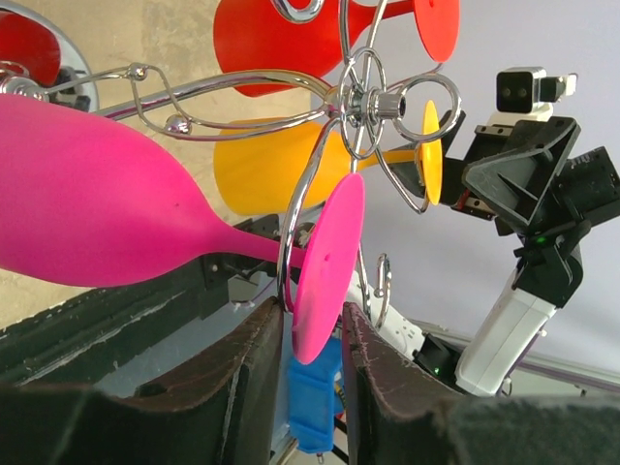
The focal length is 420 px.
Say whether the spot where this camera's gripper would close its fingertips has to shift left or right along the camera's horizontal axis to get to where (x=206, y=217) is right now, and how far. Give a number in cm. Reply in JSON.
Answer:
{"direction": "left", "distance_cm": 4.3}

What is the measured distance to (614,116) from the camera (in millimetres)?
629

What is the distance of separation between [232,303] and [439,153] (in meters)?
0.471

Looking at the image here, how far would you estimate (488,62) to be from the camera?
2.279 feet

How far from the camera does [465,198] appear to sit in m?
0.406

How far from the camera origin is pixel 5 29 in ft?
1.104

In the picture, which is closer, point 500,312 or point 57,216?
point 57,216

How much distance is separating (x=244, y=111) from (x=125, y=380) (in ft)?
1.326

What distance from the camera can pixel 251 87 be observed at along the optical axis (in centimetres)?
35.1

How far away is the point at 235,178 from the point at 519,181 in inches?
9.41

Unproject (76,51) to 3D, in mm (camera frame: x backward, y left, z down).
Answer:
(-386, 210, -163)

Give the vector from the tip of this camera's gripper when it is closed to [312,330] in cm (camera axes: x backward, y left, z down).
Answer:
(-0.3, 0.0, 1.0)

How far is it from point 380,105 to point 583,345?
30.35 inches

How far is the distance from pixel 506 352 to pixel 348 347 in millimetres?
488

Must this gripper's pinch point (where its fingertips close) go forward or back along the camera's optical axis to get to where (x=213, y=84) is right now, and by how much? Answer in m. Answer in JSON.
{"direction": "forward", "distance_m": 0.132}

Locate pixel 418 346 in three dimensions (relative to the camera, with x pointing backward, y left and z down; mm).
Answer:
(-605, -162, 168)

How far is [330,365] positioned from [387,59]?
0.628 m

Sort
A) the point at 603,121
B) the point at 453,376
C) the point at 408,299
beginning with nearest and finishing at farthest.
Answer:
the point at 453,376, the point at 603,121, the point at 408,299

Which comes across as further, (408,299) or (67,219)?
(408,299)

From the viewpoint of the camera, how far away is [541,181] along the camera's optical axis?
1.131 feet

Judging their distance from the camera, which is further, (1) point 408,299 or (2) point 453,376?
(1) point 408,299

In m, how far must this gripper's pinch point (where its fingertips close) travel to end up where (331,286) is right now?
0.018

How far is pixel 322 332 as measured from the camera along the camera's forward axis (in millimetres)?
161

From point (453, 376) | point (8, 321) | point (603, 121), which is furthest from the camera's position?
point (603, 121)

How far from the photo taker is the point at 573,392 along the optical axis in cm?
74.5

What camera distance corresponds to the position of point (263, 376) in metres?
0.102

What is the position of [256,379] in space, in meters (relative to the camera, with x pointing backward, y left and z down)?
(-0.091, 0.012, 0.032)
